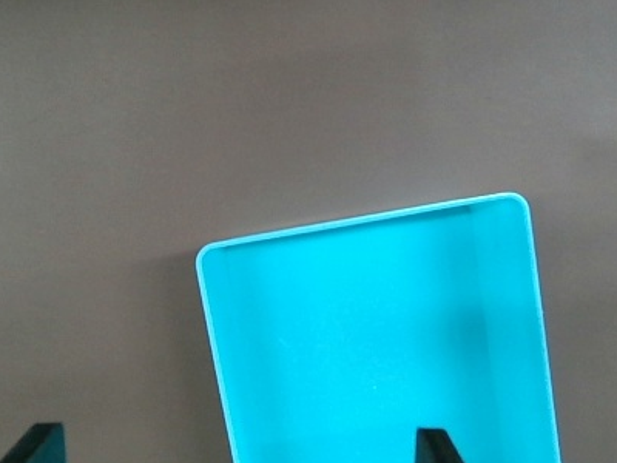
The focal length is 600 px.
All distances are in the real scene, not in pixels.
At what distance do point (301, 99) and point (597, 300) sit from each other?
0.319 metres

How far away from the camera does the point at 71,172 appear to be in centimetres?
50.8

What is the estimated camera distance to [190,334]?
527mm

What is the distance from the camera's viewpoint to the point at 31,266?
514 millimetres

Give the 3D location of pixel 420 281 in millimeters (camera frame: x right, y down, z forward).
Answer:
(98, 44, 529)

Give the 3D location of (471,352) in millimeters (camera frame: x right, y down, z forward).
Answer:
(144, 107, 537)

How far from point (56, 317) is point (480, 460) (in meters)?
0.401

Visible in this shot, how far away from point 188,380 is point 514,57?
1.316ft

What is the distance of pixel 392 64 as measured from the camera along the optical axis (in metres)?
0.514

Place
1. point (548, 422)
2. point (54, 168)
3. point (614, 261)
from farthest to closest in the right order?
point (614, 261), point (54, 168), point (548, 422)

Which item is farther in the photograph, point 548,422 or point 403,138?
point 403,138

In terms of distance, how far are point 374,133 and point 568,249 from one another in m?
0.202

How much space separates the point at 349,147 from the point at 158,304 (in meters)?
0.217

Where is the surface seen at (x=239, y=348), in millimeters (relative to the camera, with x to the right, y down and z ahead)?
(-60, 102, 523)

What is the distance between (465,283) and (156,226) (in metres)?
0.275

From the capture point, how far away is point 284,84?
0.510 meters

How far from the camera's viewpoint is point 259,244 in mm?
520

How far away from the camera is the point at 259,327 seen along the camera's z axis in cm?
52.6

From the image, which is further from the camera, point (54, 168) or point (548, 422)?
point (54, 168)

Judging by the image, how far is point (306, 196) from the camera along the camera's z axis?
0.521 meters

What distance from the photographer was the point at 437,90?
0.518m

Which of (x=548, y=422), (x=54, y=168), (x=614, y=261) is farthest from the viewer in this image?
(x=614, y=261)
